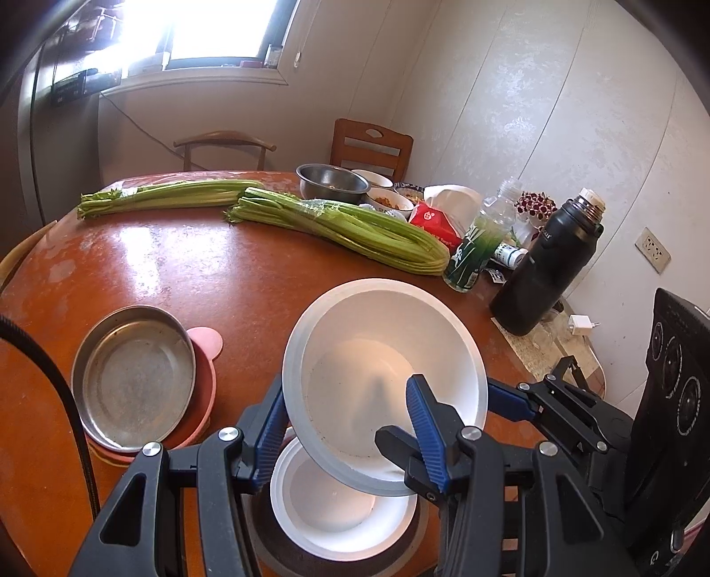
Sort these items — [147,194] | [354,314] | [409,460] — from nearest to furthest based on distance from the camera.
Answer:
[409,460], [354,314], [147,194]

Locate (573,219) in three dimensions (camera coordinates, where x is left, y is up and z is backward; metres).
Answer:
(-0.339, 0.141, -0.299)

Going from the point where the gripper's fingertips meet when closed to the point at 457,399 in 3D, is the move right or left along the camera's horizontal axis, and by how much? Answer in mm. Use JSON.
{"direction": "right", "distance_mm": 60}

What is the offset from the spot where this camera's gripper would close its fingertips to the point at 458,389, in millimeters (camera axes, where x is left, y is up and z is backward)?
(-61, -11, -14)

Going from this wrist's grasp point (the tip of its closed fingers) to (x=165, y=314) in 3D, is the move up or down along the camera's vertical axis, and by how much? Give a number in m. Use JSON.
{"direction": "up", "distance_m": 0.032}

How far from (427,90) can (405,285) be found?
139.2cm

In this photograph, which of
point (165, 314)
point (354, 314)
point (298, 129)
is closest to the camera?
point (354, 314)

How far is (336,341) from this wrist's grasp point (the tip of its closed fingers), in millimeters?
34

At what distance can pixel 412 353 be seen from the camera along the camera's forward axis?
0.169 meters

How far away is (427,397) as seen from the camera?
101 millimetres

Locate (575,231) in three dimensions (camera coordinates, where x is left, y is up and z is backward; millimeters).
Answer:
(-341, 122, -299)

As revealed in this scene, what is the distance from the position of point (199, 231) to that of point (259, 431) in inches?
16.77

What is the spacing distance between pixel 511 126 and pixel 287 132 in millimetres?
1009

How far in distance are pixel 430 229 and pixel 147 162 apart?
1291 mm

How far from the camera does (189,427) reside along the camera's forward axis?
6.51 inches

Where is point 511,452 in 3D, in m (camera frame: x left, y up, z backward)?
(-0.053, -0.047, -0.070)

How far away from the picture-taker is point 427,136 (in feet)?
3.524

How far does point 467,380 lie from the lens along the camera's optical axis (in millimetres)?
141

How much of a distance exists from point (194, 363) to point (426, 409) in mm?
184

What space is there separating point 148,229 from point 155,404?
1.120 feet

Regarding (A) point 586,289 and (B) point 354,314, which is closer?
(B) point 354,314

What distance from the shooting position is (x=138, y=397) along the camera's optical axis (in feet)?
0.575

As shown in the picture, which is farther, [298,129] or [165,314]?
[298,129]

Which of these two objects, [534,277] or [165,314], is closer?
[165,314]

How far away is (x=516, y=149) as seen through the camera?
2.345 ft

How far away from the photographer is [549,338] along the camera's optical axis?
47.0 centimetres

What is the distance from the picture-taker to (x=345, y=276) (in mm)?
417
